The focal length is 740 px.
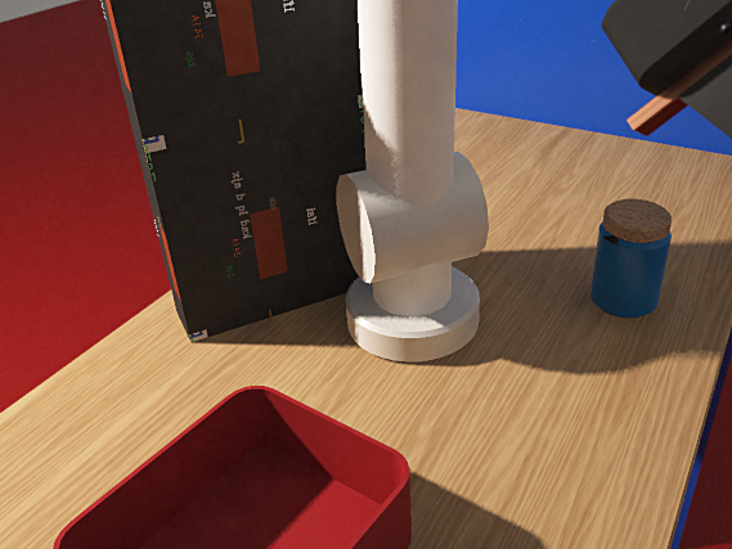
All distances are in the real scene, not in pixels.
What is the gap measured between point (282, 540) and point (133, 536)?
0.100m

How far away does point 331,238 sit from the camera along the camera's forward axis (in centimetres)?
72.5

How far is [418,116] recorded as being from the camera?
22.12 inches

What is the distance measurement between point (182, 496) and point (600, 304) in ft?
1.369

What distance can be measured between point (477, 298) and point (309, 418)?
0.738ft

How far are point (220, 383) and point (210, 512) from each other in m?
0.142

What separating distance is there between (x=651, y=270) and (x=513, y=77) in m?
0.531

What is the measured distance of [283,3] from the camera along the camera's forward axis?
0.593 metres

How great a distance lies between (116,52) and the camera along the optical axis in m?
0.592

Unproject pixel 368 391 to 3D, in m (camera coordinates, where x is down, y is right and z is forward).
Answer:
(0.101, 0.003, 0.643)

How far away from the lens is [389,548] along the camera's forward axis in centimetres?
48.4

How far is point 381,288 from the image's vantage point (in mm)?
671

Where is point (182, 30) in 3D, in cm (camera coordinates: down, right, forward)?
(-18.6, -13.9, 57.1)

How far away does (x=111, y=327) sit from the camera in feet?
7.075

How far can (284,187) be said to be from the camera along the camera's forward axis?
675 mm

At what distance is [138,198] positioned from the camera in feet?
9.239

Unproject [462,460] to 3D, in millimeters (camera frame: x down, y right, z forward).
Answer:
(145, 75, 571)
